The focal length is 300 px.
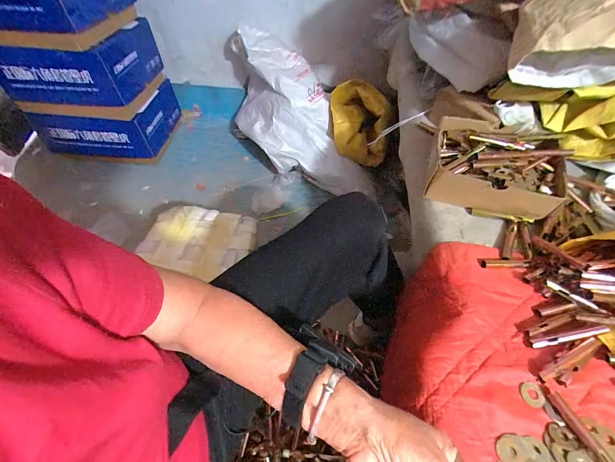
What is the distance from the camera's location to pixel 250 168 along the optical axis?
113.6cm

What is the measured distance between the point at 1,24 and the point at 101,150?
399 mm

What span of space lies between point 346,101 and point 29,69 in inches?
37.17

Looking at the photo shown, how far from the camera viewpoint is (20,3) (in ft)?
2.285

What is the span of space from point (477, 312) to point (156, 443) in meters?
0.369

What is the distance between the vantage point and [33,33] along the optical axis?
31.19 inches

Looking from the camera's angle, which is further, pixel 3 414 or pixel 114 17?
pixel 114 17

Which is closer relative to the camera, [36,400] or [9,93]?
[36,400]

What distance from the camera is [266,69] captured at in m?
0.987

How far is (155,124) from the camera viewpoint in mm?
1046

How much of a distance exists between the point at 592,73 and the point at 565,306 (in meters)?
0.347

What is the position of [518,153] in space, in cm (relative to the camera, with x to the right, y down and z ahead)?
(33.3, -12.3, 46.9)

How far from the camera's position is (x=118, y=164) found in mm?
1112

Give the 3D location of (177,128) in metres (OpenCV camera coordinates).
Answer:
(-0.554, -0.434, 1.261)

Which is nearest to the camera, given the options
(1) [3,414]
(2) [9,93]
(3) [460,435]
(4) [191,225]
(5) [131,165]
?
(1) [3,414]

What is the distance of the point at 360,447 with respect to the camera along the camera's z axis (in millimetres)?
243

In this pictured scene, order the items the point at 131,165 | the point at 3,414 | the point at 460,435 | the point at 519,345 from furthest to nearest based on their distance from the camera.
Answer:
the point at 131,165
the point at 519,345
the point at 460,435
the point at 3,414

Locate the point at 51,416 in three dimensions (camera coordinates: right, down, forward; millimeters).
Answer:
(-145, 105, 168)

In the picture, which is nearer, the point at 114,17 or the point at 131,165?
the point at 114,17

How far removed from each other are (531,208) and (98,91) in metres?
1.123

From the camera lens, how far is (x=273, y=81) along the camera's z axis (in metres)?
0.968

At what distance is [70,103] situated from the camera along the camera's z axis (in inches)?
36.31

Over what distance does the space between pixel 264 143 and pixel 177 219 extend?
1.328 feet
